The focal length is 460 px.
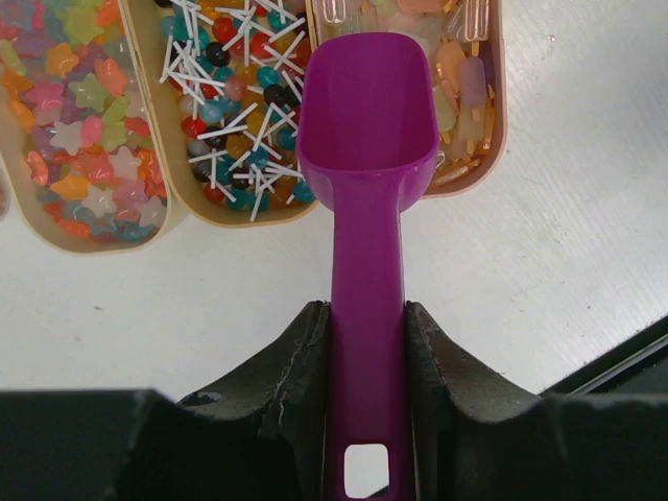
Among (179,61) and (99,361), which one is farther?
(99,361)

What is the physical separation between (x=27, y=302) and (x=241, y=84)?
25.3 cm

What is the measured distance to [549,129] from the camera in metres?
0.287

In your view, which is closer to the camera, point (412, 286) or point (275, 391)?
point (275, 391)

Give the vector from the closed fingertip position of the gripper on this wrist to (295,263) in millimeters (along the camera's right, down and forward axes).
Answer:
(-40, -10, 190)

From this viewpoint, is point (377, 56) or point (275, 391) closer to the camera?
point (275, 391)

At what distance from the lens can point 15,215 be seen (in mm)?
354

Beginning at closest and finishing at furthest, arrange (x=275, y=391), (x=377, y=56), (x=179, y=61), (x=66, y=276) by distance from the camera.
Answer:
(x=275, y=391) → (x=377, y=56) → (x=179, y=61) → (x=66, y=276)

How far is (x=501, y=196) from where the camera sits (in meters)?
0.304

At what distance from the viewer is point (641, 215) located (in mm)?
295

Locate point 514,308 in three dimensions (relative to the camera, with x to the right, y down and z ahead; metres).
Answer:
(0.135, 0.043, 0.328)

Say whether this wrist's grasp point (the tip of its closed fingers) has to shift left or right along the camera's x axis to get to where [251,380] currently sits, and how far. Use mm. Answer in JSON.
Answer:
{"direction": "left", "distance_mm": 27}

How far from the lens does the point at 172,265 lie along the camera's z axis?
0.352m

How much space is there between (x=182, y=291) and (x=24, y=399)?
0.335 meters

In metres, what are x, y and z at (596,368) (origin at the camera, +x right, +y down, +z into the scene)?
(0.207, 0.093, 0.337)

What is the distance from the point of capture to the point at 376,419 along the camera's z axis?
0.109 meters

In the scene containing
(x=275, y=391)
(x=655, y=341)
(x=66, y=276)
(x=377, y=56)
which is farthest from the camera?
(x=66, y=276)

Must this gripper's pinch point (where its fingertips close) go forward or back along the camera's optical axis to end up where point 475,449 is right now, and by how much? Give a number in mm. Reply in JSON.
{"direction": "back", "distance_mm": 102}

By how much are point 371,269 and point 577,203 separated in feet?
0.752

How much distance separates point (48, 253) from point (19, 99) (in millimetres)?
116

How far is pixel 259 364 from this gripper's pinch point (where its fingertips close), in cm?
6.3

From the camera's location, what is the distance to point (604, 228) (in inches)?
11.86

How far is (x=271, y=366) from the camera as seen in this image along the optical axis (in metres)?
0.090

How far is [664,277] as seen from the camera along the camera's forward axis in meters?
0.306

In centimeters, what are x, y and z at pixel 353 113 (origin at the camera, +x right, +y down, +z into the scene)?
(0.9, -6.1, 20.2)

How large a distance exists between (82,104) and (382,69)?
0.637ft
